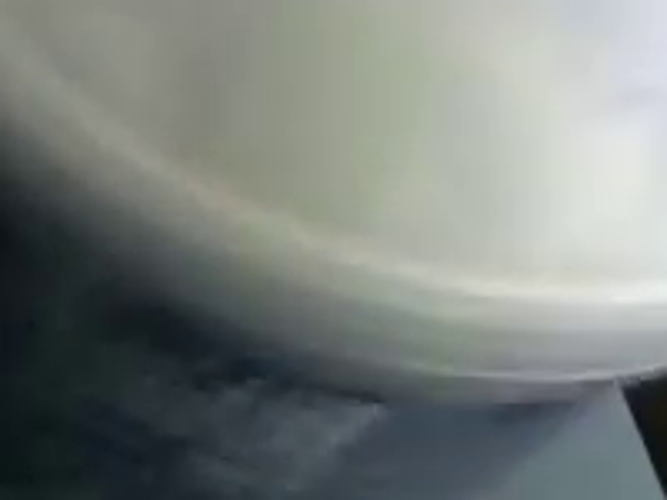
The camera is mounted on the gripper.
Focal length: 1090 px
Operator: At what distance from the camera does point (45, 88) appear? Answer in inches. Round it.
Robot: roughly 2 inches
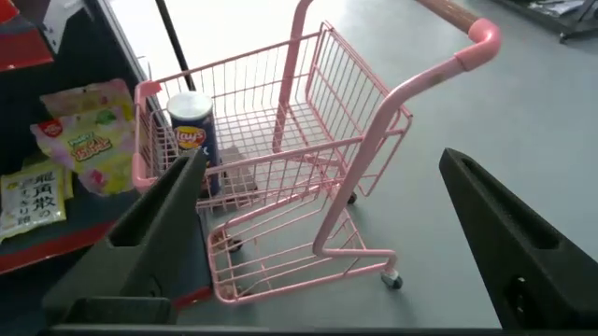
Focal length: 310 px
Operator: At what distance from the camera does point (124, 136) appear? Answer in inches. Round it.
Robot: roughly 26 inches
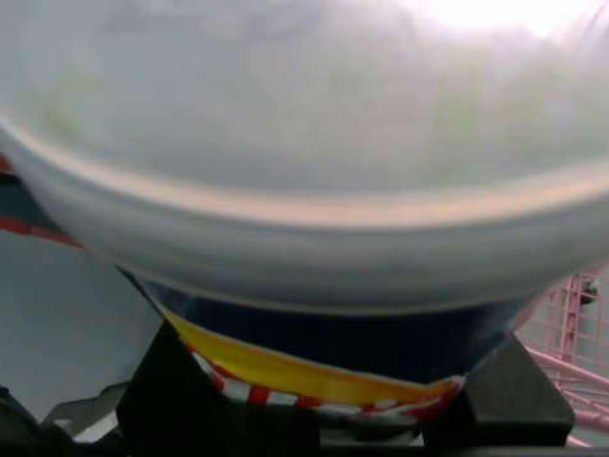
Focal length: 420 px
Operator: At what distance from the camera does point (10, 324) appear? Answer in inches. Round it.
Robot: roughly 43 inches
